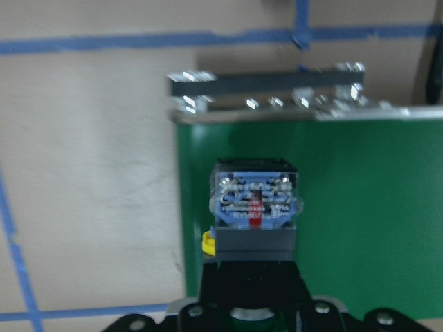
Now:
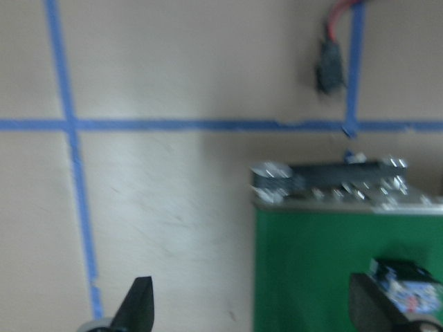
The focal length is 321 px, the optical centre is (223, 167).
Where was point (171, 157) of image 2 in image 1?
[86, 82]
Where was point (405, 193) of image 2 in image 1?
[364, 104]
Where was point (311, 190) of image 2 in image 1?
[243, 100]
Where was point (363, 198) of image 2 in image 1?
[307, 106]
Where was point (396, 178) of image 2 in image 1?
[353, 86]
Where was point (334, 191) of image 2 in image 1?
[272, 99]
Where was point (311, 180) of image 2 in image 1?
[239, 85]
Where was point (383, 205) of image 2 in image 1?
[332, 111]
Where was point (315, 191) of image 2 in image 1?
[248, 100]
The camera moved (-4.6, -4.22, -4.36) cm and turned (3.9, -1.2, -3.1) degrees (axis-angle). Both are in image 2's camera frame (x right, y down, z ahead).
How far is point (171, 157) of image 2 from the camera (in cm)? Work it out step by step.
Same point in image 1: (86, 82)
Lens distortion: small
Corrected for the turn = (86, 82) rotated by (-3.9, 1.2, 3.1) degrees = (100, 99)
Parallax in x = 100 − 171 = -71 px
Pixels from centre = 100 − 223 = -123 px
Depth = (focal length × move right − pixels from centre × move ahead) ÷ parallax = (321 × (-4.6) − (-123) × (-4.36)) ÷ (-71) = (-1476.6 − 536.28) ÷ (-71) = -2012.88 ÷ (-71) = 28.4 cm
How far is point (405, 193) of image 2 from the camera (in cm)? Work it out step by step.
Same point in image 1: (364, 104)
Lens distortion: small
Corrected for the turn = (364, 104) rotated by (-3.9, 1.2, 3.1) degrees = (373, 134)
Parallax in y = 134 − 193 = -59 px
Pixels from centre = 134 − 167 = -33 px
Depth = (focal length × move down − pixels from centre × move ahead) ÷ parallax = (321 × (-4.22) − (-33) × (-4.36)) ÷ (-59) = (-1354.62 − 143.88) ÷ (-59) = -1498.5 ÷ (-59) = 25.4 cm
